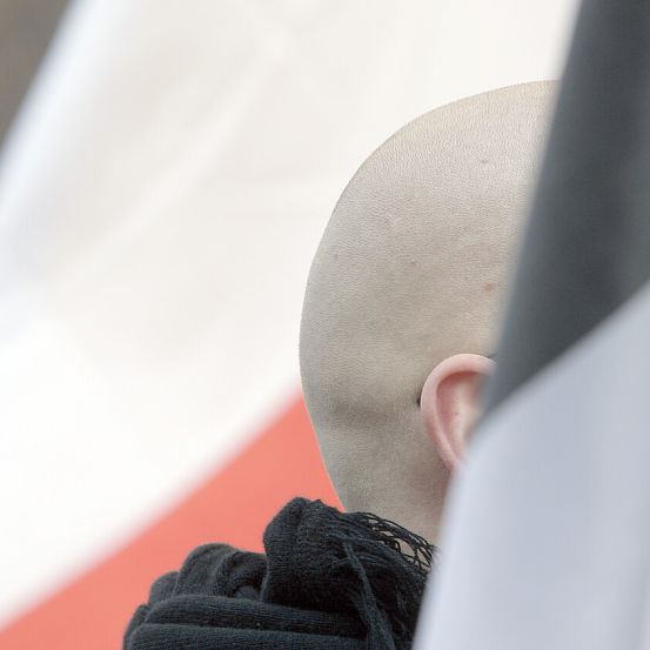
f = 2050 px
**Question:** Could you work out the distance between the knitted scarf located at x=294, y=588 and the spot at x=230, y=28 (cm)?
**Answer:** 51 cm.

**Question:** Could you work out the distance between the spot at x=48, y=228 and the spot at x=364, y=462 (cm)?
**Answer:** 25 cm.

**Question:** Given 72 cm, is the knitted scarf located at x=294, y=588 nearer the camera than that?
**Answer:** No.

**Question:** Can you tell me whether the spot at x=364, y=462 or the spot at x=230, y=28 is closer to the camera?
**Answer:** The spot at x=364, y=462.

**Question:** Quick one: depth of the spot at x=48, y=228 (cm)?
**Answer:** 131 cm.

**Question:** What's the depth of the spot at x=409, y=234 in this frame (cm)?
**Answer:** 126 cm.

